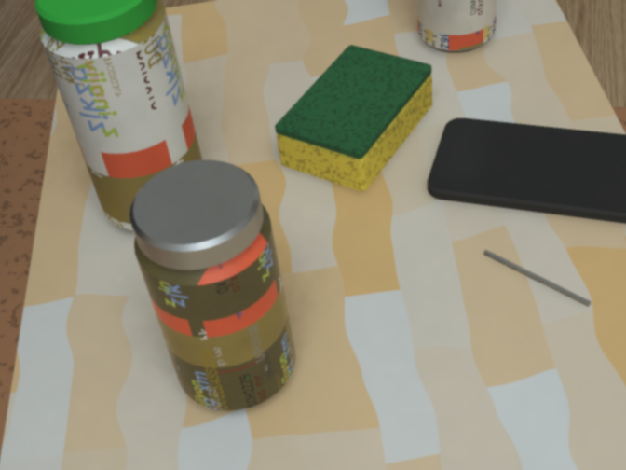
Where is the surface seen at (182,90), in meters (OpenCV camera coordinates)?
(-0.071, -0.078, 0.522)

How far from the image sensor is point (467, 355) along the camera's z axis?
1.569 ft

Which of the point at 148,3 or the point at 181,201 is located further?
the point at 148,3

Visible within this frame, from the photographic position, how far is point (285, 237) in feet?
1.803

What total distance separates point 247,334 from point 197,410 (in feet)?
0.220

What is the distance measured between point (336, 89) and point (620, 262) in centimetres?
19.7

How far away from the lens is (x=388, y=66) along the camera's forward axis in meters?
0.599

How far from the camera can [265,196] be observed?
1.889ft

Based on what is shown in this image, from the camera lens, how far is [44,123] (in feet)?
2.139

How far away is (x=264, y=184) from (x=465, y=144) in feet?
0.404

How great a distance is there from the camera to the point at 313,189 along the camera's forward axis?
575 millimetres

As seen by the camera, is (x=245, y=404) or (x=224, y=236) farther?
(x=245, y=404)

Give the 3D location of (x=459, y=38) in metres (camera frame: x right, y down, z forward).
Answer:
(0.098, -0.131, 0.644)

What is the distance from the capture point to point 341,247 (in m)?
0.539

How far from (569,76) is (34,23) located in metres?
1.791

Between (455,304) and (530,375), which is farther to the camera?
(455,304)

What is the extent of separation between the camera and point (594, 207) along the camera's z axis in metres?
0.529
